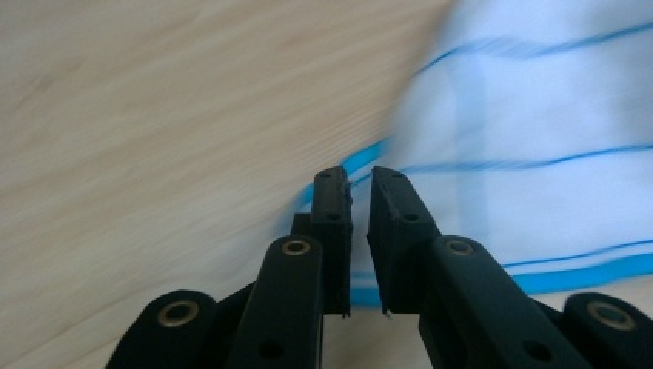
From where this photo was taken, how far away is the spot at [56, 163]?
Answer: 16.6 cm
Which of these two is further from the camera: the spot at [108, 334], the spot at [264, 22]?
Answer: The spot at [264, 22]
Quick one: depth of the spot at [519, 216]?
Answer: 12.6 cm
What's the distance from my viewpoint to the cloth at [541, 154]?
Answer: 13.9 cm
Camera distance of the spot at [287, 152]?
Answer: 15.6 cm
